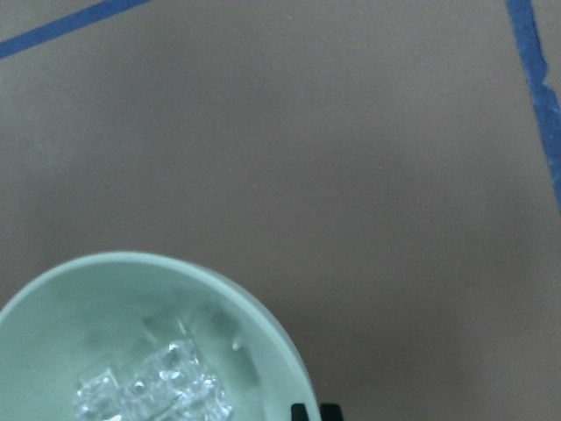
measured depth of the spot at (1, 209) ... 24.0cm
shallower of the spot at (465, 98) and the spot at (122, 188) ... the spot at (465, 98)
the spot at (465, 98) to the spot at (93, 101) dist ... 19.3cm
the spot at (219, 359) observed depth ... 19.3cm
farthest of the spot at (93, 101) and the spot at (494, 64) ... the spot at (93, 101)
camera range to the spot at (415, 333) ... 18.3cm
